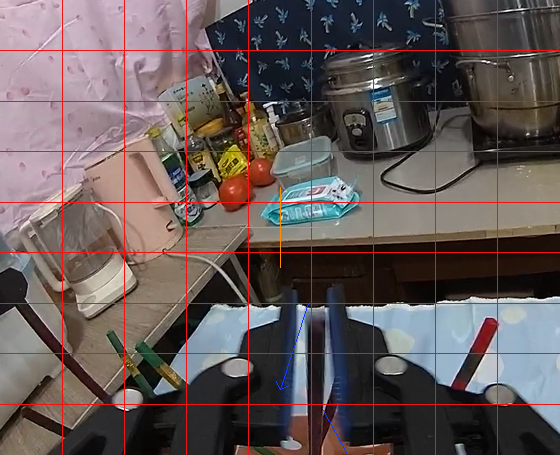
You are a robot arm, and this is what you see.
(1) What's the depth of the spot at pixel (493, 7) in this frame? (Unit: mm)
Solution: 463
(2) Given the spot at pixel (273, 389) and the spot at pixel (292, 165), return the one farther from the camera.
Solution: spot at pixel (292, 165)
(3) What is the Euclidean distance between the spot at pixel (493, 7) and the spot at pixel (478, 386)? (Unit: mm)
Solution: 609
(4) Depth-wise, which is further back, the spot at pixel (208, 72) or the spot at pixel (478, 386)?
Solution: spot at pixel (208, 72)
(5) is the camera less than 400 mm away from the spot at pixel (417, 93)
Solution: No.
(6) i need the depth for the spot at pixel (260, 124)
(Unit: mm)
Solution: 1061
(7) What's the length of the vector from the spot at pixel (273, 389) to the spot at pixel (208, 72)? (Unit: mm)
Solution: 1331
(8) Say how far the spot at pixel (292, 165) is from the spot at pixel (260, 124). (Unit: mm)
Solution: 306
